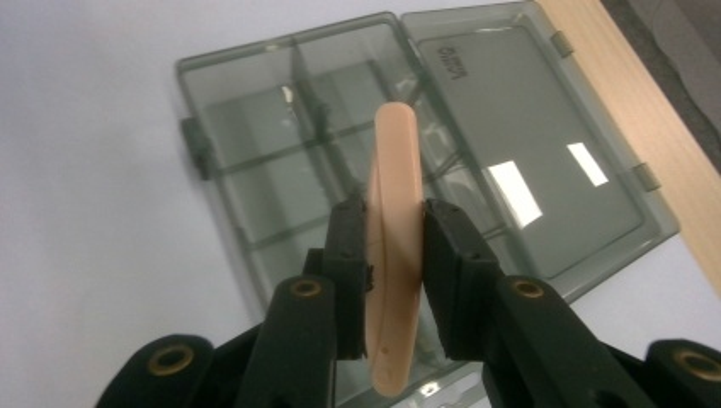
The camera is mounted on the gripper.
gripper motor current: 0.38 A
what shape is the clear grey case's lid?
rectangular with rounded corners
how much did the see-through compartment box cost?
I can't tell its price from a photo.
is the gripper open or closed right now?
It's closed on a peach-coloured object.
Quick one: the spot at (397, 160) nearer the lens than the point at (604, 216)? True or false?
True.
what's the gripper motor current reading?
0.38 A
